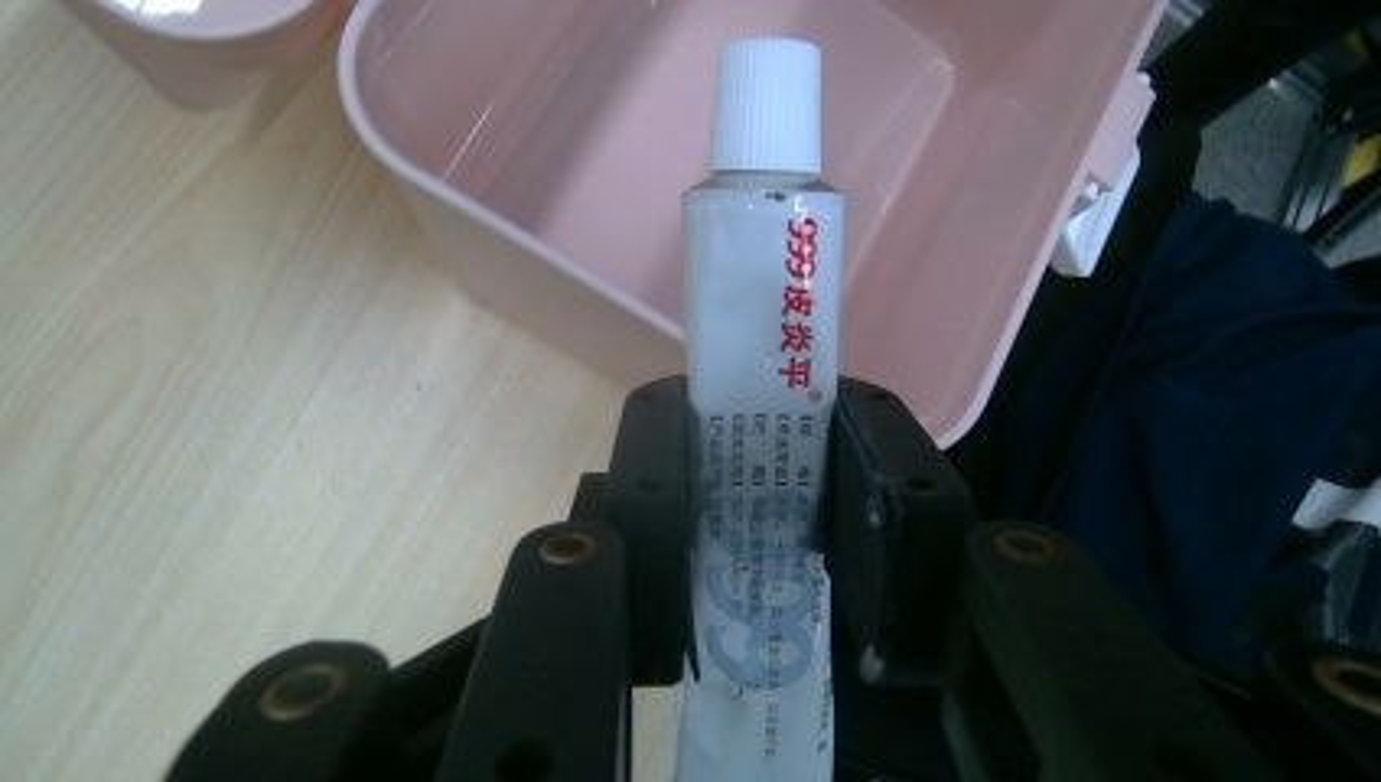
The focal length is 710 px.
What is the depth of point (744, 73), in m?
0.09
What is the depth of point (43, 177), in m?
0.23
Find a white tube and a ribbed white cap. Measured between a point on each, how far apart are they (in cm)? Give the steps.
White tube: pixel (763, 327), depth ≈ 9.6 cm
Ribbed white cap: pixel (767, 102), depth ≈ 9.4 cm
Difference in the image plane ≈ 3.0 cm
Depth difference = 9.6 − 9.4 = 0.2 cm
Distance = √(difference in the image plane² + depth difference²) = √(3.0² + 0.2²) = 3.0 cm
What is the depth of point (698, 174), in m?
0.29
